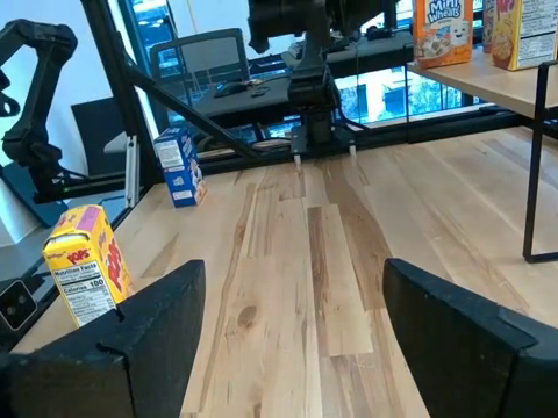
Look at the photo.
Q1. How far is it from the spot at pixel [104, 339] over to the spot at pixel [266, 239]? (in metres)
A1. About 0.434 metres

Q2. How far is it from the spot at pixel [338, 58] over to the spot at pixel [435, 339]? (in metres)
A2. About 1.092 metres

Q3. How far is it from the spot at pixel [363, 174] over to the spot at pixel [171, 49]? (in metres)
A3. About 1.489 metres

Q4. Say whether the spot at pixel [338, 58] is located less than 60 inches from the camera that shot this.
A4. Yes

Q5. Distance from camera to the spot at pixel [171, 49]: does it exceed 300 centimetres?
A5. No

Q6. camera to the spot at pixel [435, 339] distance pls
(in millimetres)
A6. About 80 millimetres

